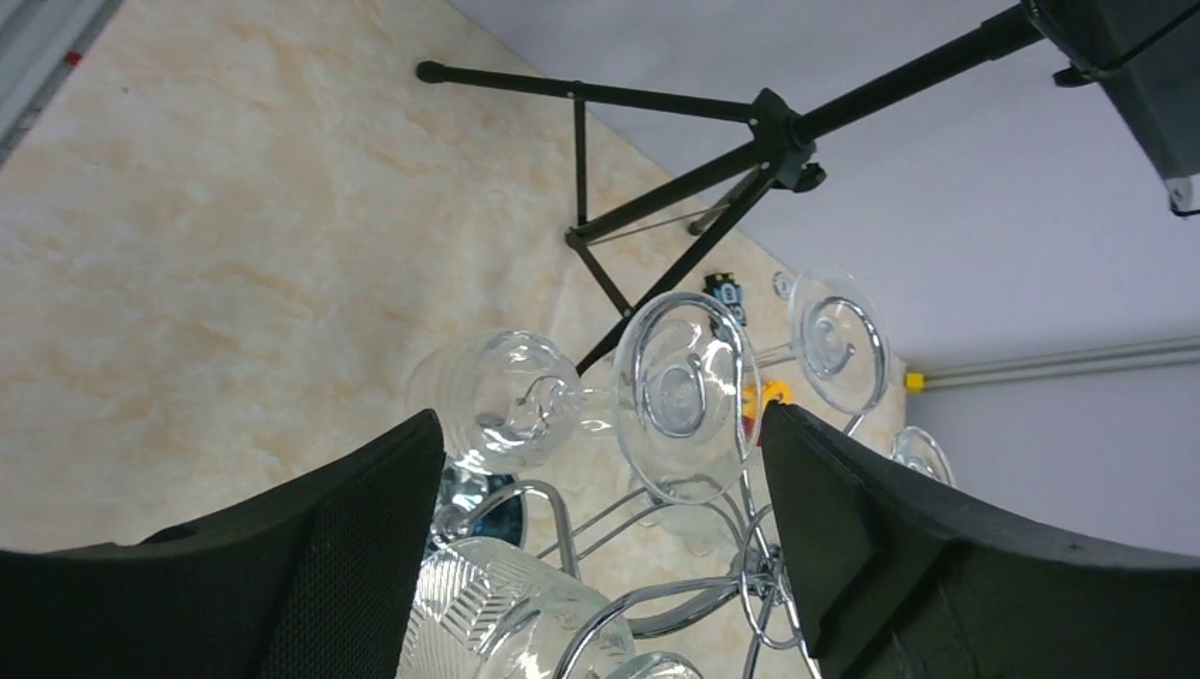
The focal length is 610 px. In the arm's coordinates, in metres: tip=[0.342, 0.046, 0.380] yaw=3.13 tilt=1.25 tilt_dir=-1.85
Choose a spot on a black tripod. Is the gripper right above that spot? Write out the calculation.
Black tripod: pixel (773, 159)
Spot straight below the gripper: (279, 483)
Error right in the picture ≈ 0.219 m
Error up in the picture ≈ 0.211 m
Picture right, in the arm's axes = (cos(yaw), sin(yaw)) = (cos(3.13), sin(3.13)) = (-1.000, 0.012)
Picture up, in the arm's axes = (-sin(yaw), cos(yaw)) = (-0.012, -1.000)
Move = error right × picture right + error up × picture up = 0.219 × (-1.000, 0.012) + 0.211 × (-0.012, -1.000) = (-0.222, -0.208) m
Goal = tip + move = (0.342, 0.046) + (-0.222, -0.208) = (0.120, -0.162) m
Length of the move = √((-0.222)² + (-0.208)²) = 0.304 m
Lined up (within 0.02 m)? 0.304 ≥ 0.02, so no
